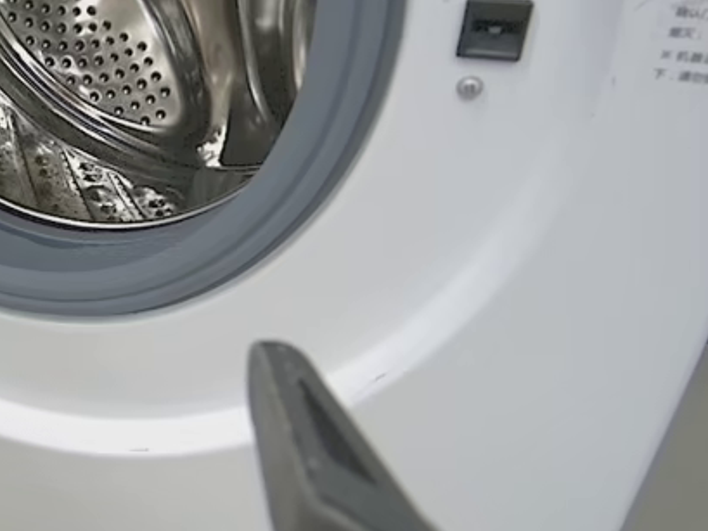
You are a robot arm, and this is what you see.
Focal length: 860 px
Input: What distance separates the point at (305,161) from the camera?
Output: I'd estimate 37.7cm.
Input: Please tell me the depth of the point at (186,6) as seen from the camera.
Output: The camera is 73.2cm from the point at (186,6).
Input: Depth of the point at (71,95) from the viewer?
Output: Approximately 75.7cm.
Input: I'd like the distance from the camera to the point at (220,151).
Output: Close to 79.4cm.
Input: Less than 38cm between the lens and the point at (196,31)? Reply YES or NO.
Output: NO
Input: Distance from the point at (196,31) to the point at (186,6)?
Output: Best guess: 2.3cm.
